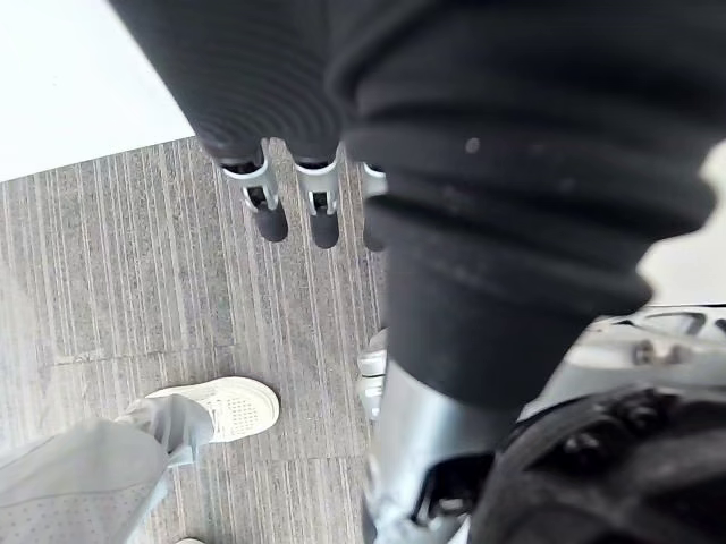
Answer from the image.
- the surface at (48, 190)/the surface at (590, 418) closer to camera: The surface at (590, 418).
- proximity winner the surface at (61, 213) vs the surface at (349, 145): The surface at (349, 145).
- the surface at (18, 339) distance from lens: 0.617 m.
- depth to the surface at (260, 172): 0.133 m.
